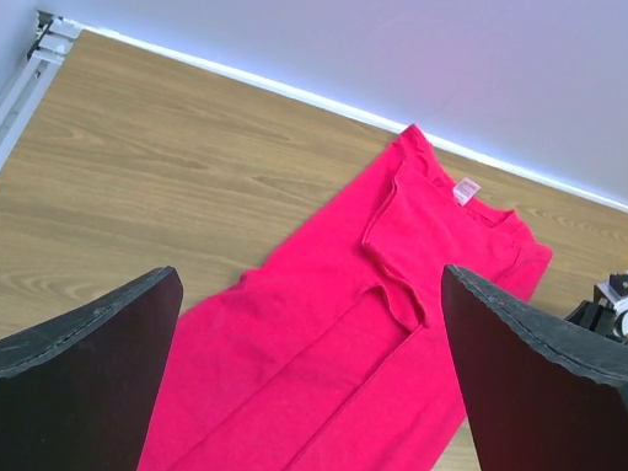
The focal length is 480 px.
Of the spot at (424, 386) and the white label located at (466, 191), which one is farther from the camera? white label located at (466, 191)
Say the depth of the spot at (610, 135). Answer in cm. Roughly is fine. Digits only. 66
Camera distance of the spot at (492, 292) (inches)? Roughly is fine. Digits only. 5
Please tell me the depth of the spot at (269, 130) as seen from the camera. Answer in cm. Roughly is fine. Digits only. 58
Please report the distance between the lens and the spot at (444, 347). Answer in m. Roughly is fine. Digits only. 0.50
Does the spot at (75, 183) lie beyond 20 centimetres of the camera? yes
